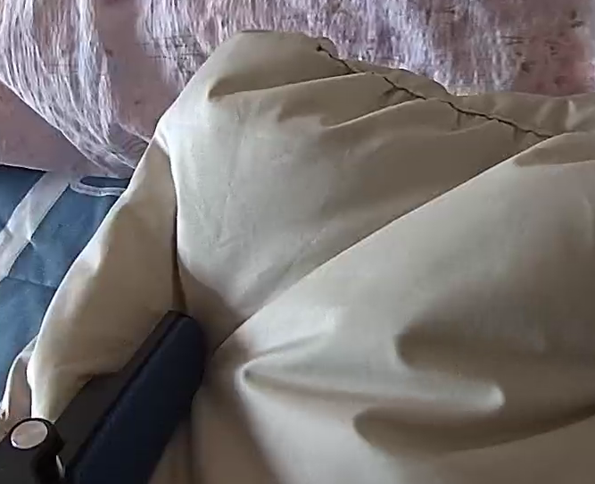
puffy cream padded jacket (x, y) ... (x=435, y=292)
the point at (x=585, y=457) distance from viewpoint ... 3.3 in
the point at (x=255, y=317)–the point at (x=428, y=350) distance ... 1.5 in
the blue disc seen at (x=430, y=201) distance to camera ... Not in frame
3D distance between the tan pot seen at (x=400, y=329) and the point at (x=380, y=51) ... Not visible
